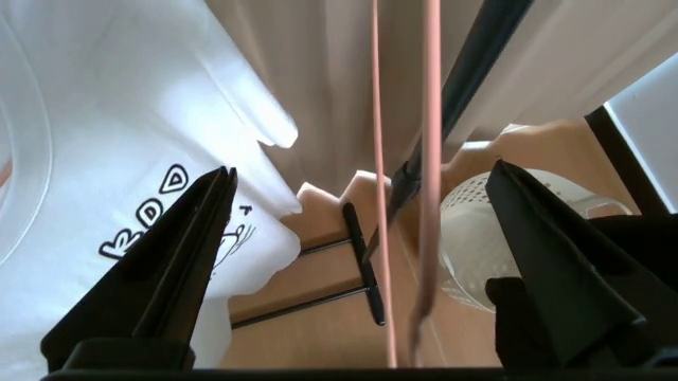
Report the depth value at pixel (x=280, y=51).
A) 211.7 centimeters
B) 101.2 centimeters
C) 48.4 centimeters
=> C)
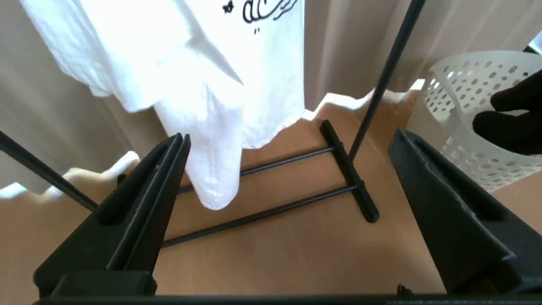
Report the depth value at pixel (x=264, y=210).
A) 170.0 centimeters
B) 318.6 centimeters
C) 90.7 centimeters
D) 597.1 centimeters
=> C)
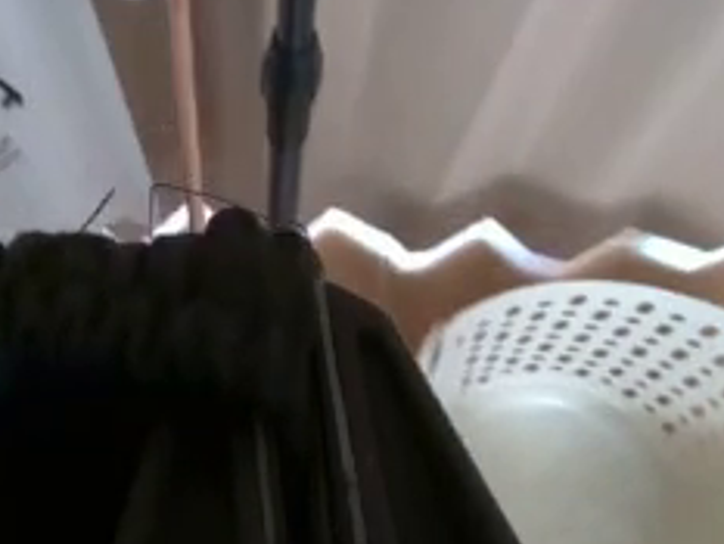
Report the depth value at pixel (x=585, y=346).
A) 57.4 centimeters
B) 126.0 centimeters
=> B)
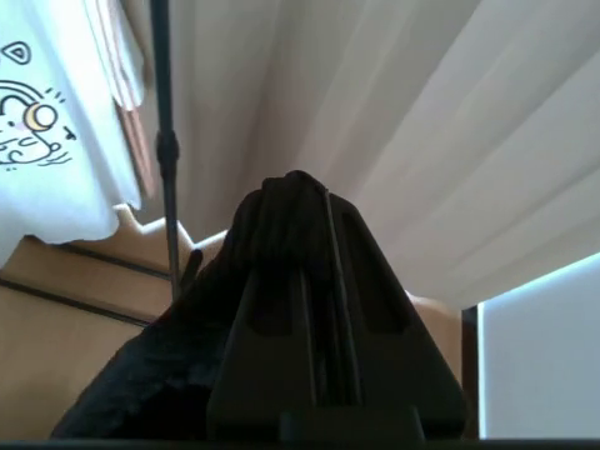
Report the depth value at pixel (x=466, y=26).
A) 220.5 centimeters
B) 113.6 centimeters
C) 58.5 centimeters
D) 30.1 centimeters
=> C)
